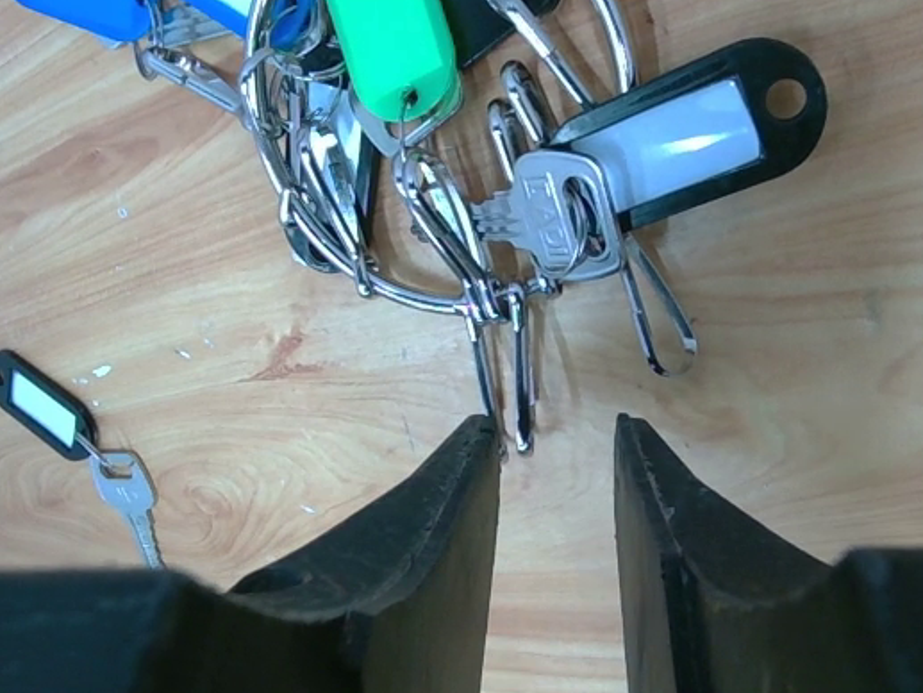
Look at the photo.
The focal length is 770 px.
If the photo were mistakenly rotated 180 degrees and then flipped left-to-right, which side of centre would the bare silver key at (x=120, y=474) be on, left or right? left
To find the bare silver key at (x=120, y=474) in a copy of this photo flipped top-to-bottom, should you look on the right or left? left
